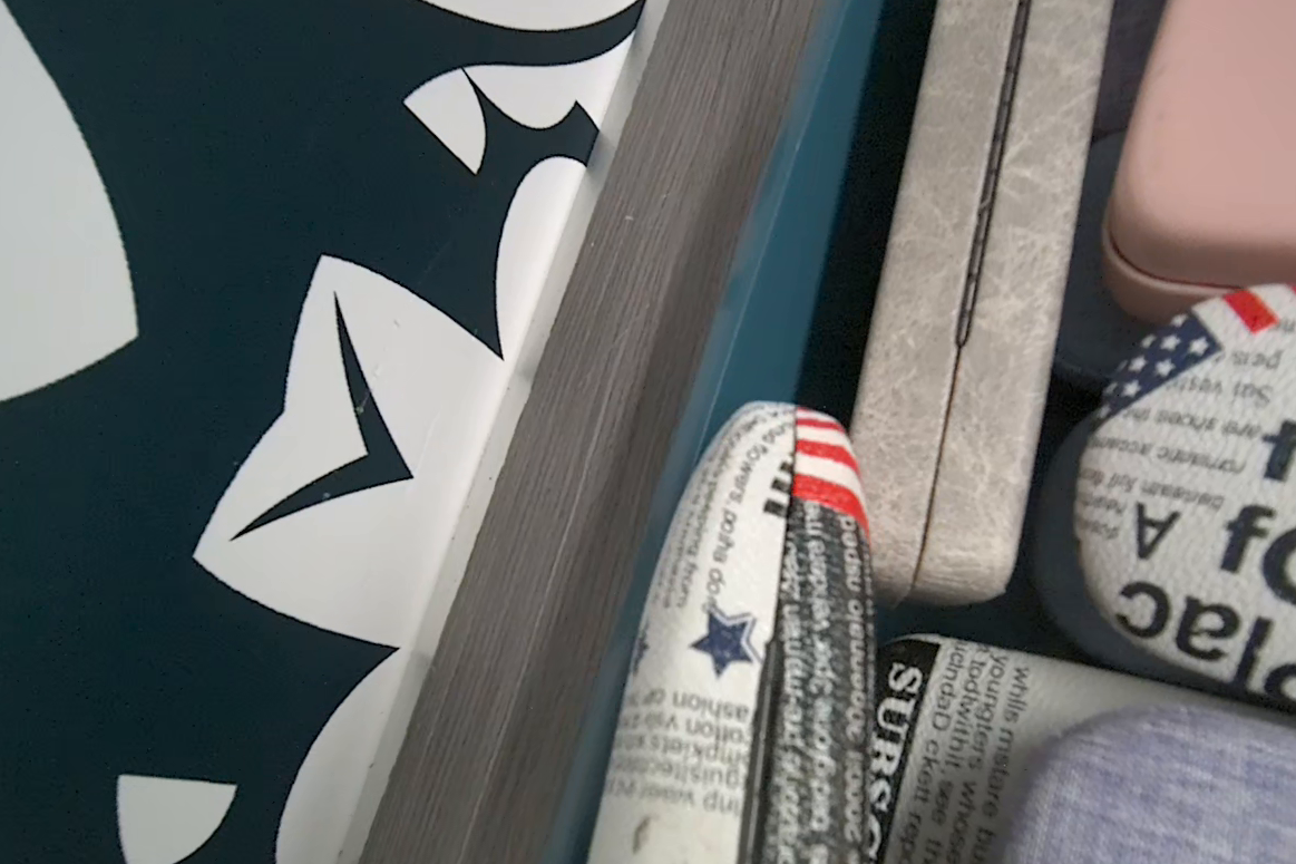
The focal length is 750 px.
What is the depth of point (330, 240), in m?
0.26
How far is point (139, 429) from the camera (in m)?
0.22
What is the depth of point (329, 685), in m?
0.27
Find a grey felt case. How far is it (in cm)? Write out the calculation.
Position in the image: (962, 343)
Endpoints: (891, 230), (1068, 261)
Size in the image = √((1068 - 891)² + (261 - 230)²) = 180 px
True size ≈ 3.2 cm
Depth = focal length · true size / size in the image = 750 · 3.2 / 180 = 13.3 cm
